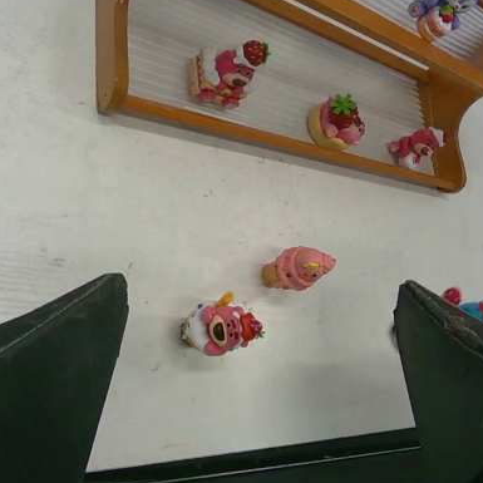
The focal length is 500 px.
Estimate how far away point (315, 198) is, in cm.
52.5
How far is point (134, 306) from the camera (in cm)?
36.7
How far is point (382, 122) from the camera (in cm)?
64.3
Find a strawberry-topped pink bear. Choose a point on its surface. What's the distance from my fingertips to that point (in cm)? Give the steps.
Where the fingertips would meet: at (259, 289), depth ≈ 14.9 cm
Strawberry-topped pink bear: at (221, 75), depth ≈ 42.6 cm
Forward = object depth − fingertip depth = 42.6 − 14.9 = 27.7 cm
Right of the fingertips ≈ -4.2 cm
Down from the fingertips ≈ -15.3 cm
Total distance = √(forward² + right² + down²) = √(27.7² + (-4.2)² + (-15.3)²) = 31.9 cm
